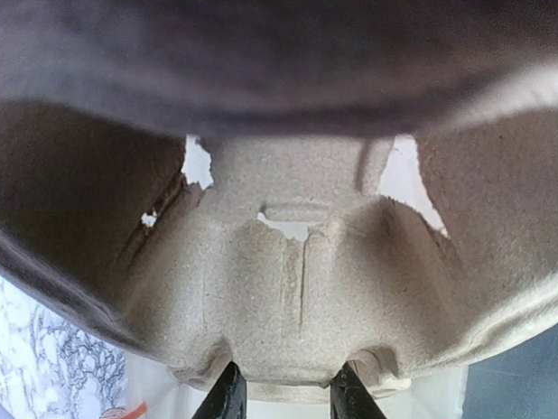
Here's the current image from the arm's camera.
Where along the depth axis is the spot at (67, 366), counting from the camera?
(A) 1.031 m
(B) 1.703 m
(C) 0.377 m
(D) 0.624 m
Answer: (C) 0.377 m
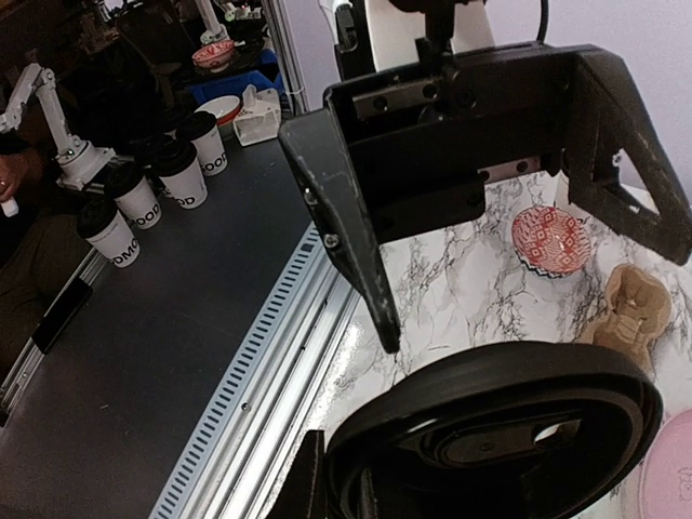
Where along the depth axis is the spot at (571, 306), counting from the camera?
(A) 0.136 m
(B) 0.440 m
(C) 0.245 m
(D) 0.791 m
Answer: (B) 0.440 m
